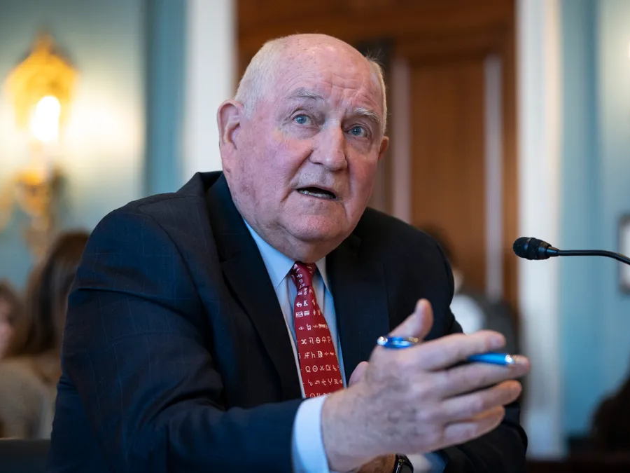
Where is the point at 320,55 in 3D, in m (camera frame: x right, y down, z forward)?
(0.01, -0.35, 1.94)

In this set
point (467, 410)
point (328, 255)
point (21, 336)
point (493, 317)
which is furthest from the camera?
point (493, 317)

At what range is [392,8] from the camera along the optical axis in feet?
20.2

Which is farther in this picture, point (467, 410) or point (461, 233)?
point (461, 233)

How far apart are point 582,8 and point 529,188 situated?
0.99m

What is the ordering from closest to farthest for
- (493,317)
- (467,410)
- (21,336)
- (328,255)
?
1. (467,410)
2. (328,255)
3. (21,336)
4. (493,317)

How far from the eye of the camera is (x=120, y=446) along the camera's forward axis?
60.2 inches

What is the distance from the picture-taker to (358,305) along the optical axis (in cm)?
202

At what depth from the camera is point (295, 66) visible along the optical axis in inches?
76.2

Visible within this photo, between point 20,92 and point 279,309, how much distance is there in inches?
178

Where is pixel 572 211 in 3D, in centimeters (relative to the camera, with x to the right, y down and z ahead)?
(132, -13, 529)

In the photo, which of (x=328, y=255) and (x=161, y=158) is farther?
(x=161, y=158)

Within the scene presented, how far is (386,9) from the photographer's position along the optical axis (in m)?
6.16

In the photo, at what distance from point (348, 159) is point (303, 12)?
449 cm

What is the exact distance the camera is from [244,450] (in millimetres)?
1405

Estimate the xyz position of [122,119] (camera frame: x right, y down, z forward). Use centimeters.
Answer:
(-109, -66, 571)

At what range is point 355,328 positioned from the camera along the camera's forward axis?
1984 millimetres

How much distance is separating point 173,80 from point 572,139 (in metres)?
2.22

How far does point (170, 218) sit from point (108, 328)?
10.5 inches

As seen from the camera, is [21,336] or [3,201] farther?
[3,201]

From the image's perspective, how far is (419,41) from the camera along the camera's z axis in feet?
20.1

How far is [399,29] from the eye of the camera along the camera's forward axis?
613cm

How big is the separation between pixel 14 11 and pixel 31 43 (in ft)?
0.94
